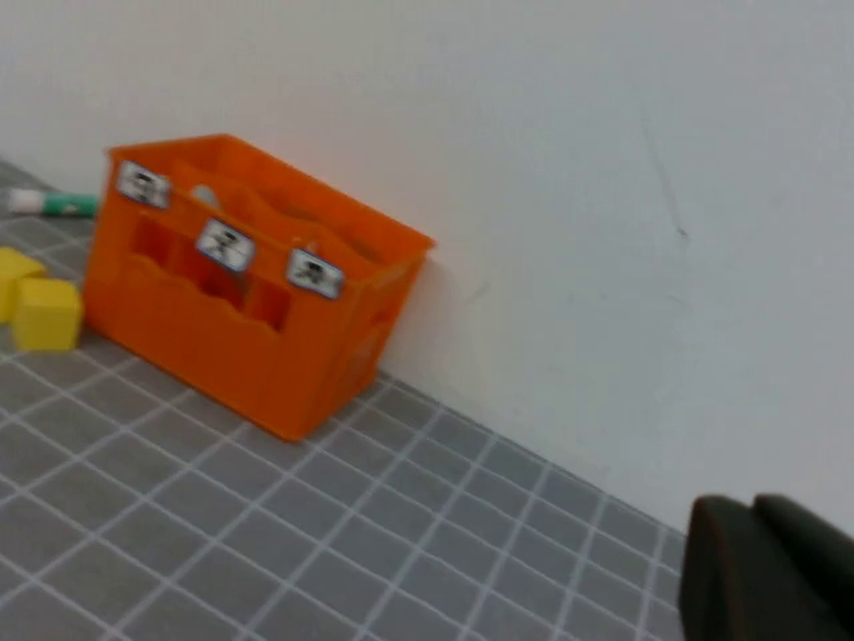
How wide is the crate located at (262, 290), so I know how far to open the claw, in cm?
21.9
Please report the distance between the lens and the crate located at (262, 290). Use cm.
52.8
